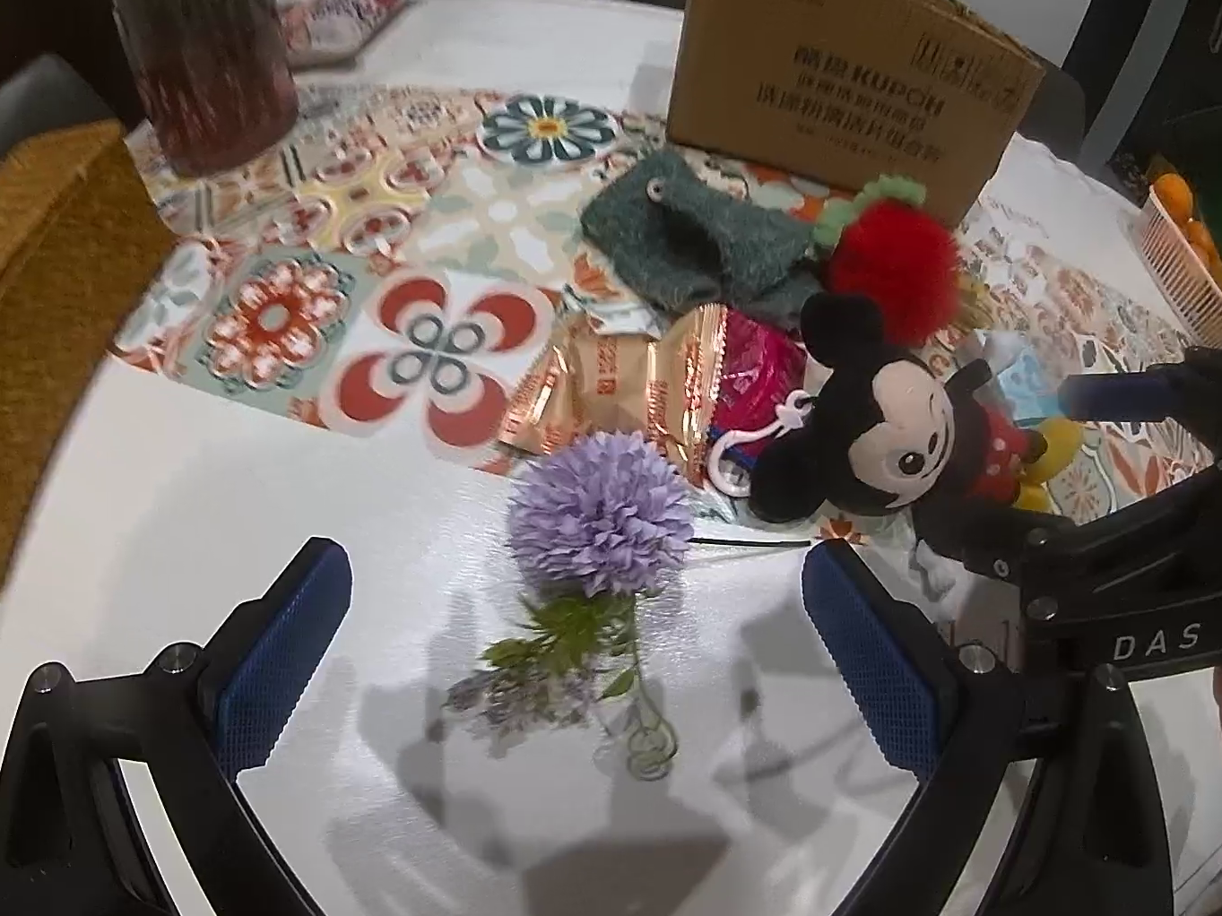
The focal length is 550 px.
1. Width of the purple artificial flower at pixel (600,515) please. Use m. No need to be exact. Number only.
0.05
2. What's the camera depth reading for the Mickey Mouse plush at pixel (888,435) in m? No need to be exact. Number only.
0.18
3. Which is the more faraway one, the red fluffy plush at pixel (894,256) or the purple artificial flower at pixel (600,515)?
red fluffy plush
